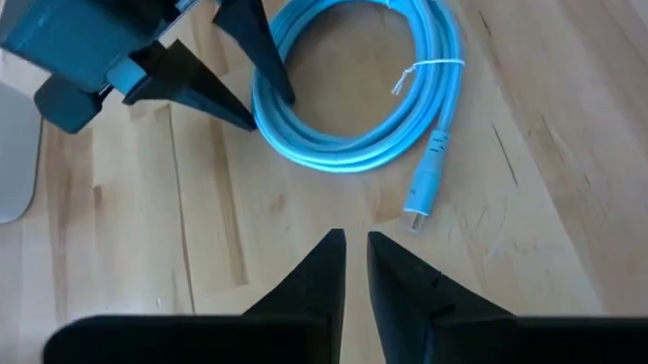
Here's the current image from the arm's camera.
the surface at (232, 200) z distance from camera = 9.2in.
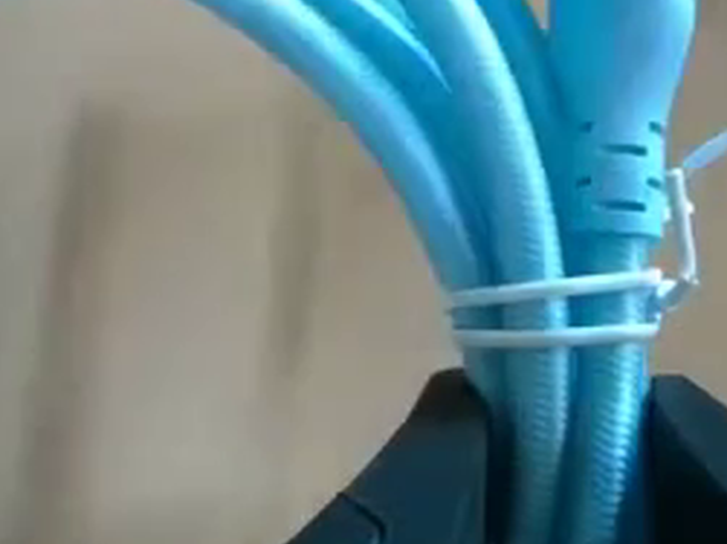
the surface at (682, 322) z distance from camera = 6.8in.
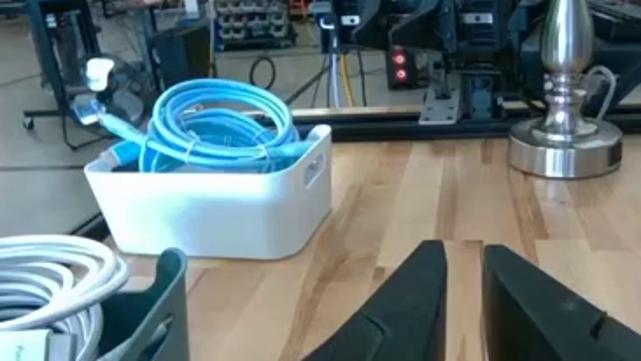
the surface at (603, 265) z distance from camera = 14.1in.
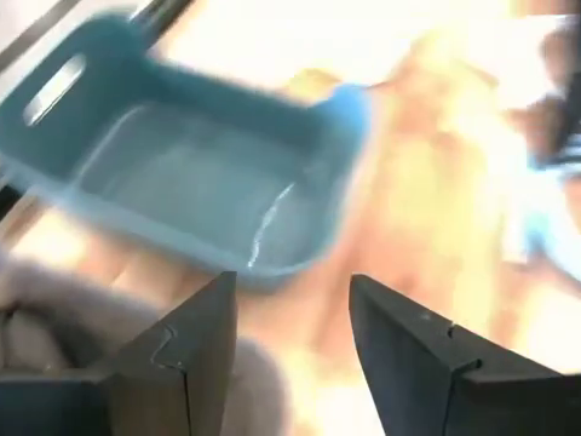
the surface at (398, 41) z distance from camera = 15.8in.
